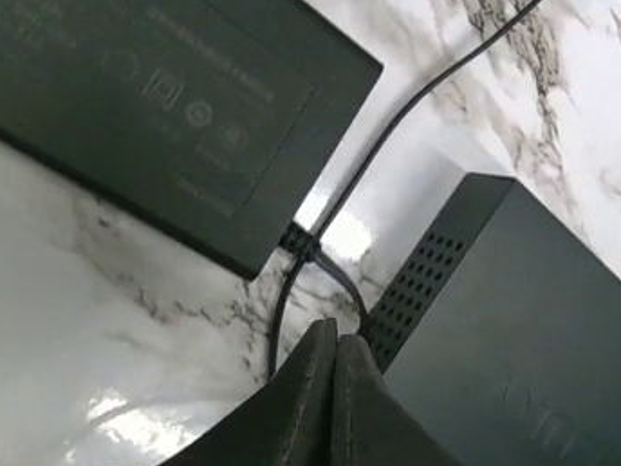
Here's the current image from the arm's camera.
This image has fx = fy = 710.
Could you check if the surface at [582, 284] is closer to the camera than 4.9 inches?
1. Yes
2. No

2

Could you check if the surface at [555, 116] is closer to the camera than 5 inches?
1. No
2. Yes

1

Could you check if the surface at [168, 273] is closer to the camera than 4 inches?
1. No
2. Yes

1

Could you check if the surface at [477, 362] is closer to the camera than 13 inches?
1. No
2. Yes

2

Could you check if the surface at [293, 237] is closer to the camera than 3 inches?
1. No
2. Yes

1

